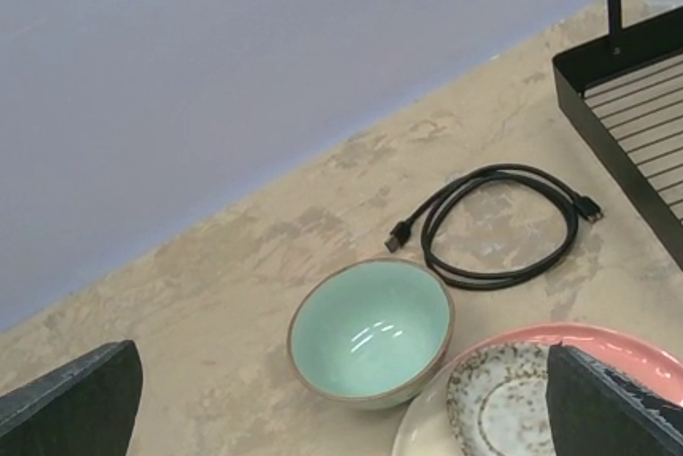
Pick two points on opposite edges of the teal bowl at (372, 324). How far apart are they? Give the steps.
True span ≈ 10.9 cm
Opposite edges: (346, 402), (394, 259)
Span in pixels = √((394 - 346)² + (402 - 259)²) = 151 px
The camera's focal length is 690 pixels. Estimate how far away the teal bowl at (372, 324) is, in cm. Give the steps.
Depth = focal length · true span / span in pixels = 690 · 10.9 / 151 = 49.8 cm
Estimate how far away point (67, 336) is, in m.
0.659
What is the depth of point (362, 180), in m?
0.686
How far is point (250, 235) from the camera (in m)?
0.679
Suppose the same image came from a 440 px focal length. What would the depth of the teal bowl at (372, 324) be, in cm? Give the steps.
Depth = focal length · true span / span in pixels = 440 · 10.9 / 151 = 31.8 cm
